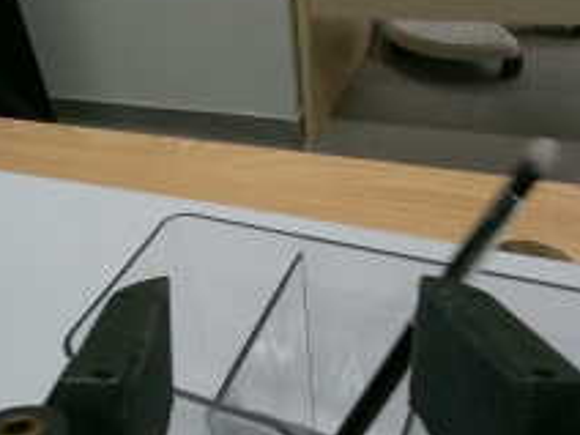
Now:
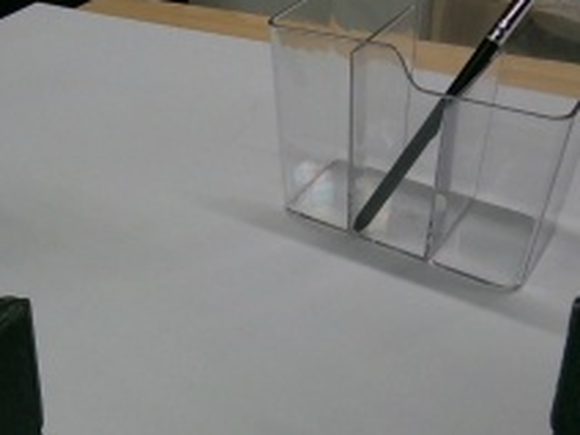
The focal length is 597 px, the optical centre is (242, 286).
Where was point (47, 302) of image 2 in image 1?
out of view
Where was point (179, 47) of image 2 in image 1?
[0, 205]
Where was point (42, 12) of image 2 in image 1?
out of view
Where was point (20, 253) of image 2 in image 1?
out of view
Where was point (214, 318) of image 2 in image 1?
out of view
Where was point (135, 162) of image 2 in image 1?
out of view
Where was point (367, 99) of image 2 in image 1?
out of view
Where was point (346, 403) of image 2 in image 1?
out of view
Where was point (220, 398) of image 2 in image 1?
out of view
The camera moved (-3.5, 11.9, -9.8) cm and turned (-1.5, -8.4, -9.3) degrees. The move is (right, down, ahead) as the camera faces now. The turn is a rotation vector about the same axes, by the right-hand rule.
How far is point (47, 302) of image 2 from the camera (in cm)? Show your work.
Match in image 1: out of view, so can't triangulate
Depth by eye: about 29.3 cm
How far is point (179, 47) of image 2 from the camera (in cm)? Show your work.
Match in image 1: (0, 205)
Lens distortion: small
Corrected for the turn = (0, 205) rotated by (1.5, 8.4, 9.3) degrees = (112, 163)
Disparity in y = 163 - 47 = 116 px
Pixels from centre = 163 - 286 = -123 px
Depth = (focal length * move down - pixels from centre * move ahead) / disparity = (597 * 11.9 - (-123) * (-9.8)) / 116 = (7104.3 - 1205.4) / 116 = 5898.9 / 116 = 50.9 cm
